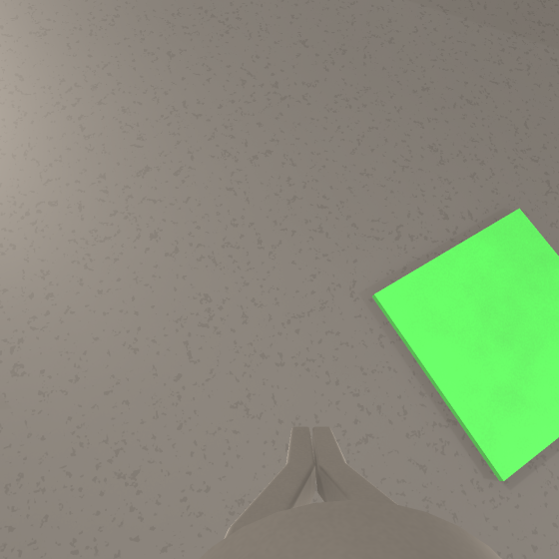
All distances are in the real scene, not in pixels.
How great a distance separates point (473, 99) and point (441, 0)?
0.071 meters

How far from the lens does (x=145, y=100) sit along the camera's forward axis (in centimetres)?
24.8

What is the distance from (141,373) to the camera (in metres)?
0.202

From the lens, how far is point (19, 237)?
0.216 m

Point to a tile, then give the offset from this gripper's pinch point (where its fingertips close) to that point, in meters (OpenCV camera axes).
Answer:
[488,337], offset (0.083, -0.021, 0.076)

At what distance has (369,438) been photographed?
0.204 meters

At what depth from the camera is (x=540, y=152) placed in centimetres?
26.7

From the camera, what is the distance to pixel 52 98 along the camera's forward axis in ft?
0.794

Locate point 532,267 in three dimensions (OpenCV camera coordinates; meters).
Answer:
(0.119, -0.006, 0.238)

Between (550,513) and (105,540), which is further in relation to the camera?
(550,513)

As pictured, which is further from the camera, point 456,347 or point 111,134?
point 111,134

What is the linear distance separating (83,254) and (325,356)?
0.368 ft

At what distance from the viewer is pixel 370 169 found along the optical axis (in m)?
0.250

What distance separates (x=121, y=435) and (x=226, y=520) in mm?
51

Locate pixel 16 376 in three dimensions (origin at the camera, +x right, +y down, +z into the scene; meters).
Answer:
(-0.102, 0.038, 0.196)

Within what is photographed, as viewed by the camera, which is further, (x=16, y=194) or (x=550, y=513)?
(x=16, y=194)

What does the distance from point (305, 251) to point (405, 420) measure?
8.4cm

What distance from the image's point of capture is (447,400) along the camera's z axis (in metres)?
0.210
